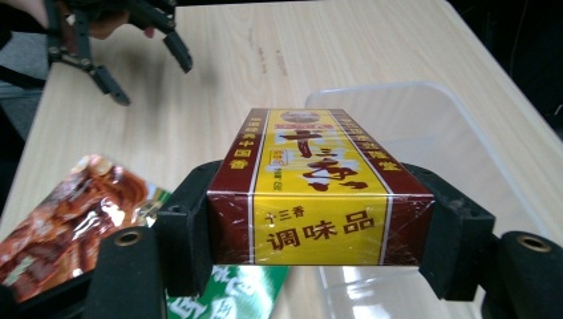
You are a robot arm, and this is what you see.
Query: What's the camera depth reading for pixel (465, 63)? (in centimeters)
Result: 41.2 centimeters.
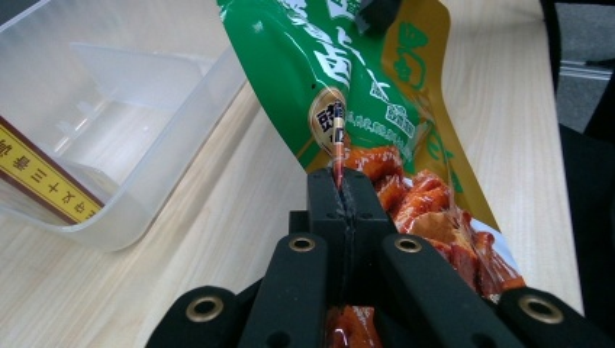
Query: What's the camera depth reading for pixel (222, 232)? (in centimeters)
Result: 21.7 centimeters.
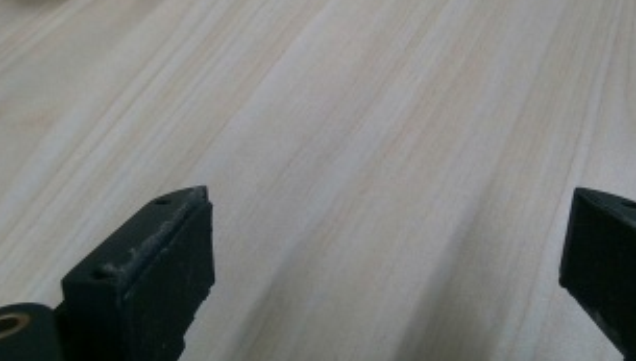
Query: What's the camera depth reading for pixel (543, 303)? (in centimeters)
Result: 12.1 centimeters.
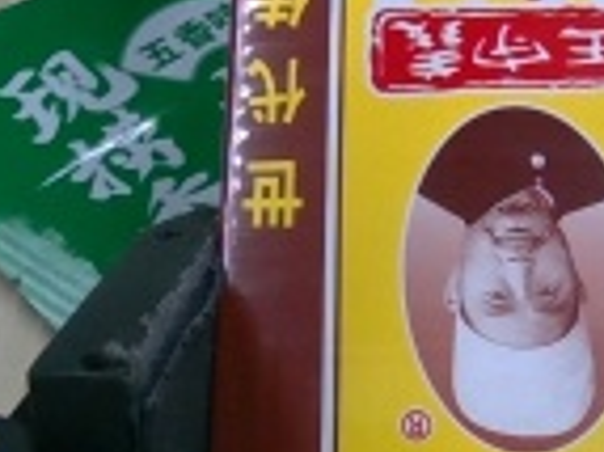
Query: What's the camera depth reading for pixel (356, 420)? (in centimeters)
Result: 8.4 centimeters.
